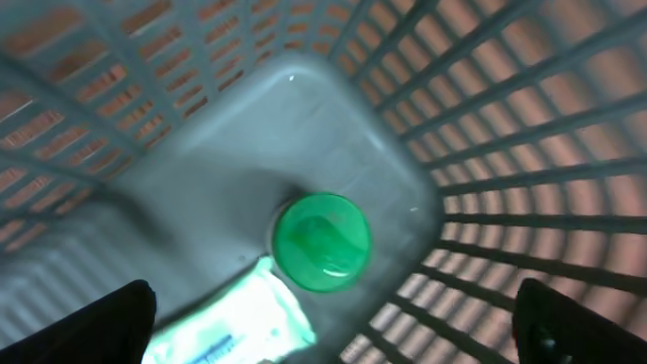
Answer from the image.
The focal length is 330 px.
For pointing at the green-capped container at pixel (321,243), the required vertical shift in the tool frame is down.
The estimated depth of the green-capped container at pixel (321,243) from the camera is 17.7 cm.
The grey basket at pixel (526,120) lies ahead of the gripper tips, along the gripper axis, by 13.2 cm.
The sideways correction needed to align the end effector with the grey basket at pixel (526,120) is 12.8 cm to the right.
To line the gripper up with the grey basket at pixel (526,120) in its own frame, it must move 1.7 cm up.
